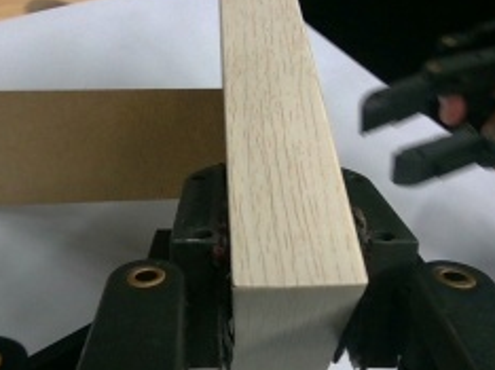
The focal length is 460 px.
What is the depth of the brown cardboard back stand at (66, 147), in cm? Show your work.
Physical span ~ 5.8 cm
Endpoints: (65, 92), (67, 202)
Span in pixels = sqrt((67 - 65)**2 + (202 - 92)**2) = 110 px
Depth = focal length * physical span / span in pixels = 460 * 5.8 / 110 = 24.3 cm
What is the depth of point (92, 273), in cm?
25.4
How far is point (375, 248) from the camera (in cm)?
7.7
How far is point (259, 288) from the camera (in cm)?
6.6
